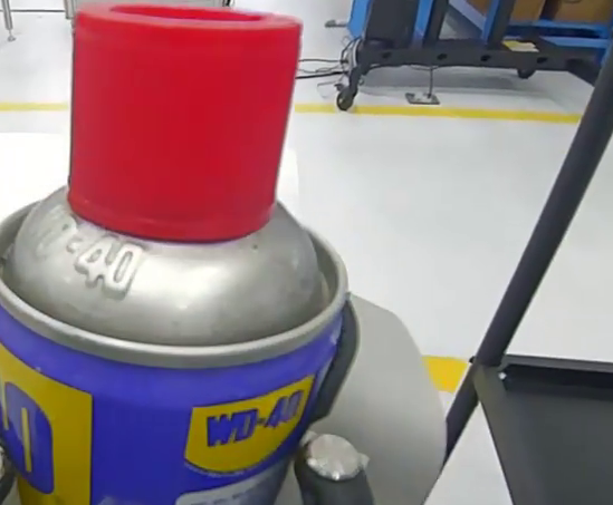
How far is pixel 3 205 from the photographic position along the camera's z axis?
17.42 inches

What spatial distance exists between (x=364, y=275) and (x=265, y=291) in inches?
56.62

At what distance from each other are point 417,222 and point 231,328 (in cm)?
172.0

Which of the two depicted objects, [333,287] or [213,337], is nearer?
[213,337]

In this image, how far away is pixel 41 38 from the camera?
3281 mm

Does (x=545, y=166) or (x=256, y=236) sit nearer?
(x=256, y=236)

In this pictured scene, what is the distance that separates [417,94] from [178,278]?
264.9 centimetres

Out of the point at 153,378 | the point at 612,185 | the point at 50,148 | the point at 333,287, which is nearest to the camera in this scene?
the point at 153,378

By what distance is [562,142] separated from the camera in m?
2.33

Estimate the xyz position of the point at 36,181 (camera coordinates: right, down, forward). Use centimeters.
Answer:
(-25.6, -7.3, 48.2)

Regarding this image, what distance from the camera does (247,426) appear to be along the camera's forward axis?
0.265 feet

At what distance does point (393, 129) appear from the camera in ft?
7.52

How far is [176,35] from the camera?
68 millimetres

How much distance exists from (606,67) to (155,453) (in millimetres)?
516

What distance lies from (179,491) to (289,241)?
4.5 cm

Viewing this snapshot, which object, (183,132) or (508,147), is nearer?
(183,132)

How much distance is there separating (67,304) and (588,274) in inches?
68.81

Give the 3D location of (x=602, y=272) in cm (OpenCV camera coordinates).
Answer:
(76.4, 6.4, 167.0)

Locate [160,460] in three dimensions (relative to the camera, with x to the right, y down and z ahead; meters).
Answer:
(-0.022, 0.032, 0.077)

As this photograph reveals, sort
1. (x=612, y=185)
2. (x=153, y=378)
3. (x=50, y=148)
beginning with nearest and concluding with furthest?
(x=153, y=378), (x=50, y=148), (x=612, y=185)

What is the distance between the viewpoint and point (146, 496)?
0.08 metres

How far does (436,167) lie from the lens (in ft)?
6.76

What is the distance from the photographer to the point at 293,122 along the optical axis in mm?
2299
